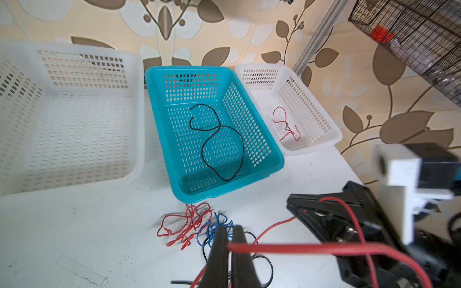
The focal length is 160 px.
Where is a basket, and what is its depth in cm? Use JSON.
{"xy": [181, 87], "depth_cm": 48.4}
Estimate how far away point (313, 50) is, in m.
0.70
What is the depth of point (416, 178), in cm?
14.9
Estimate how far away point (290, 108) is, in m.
0.65
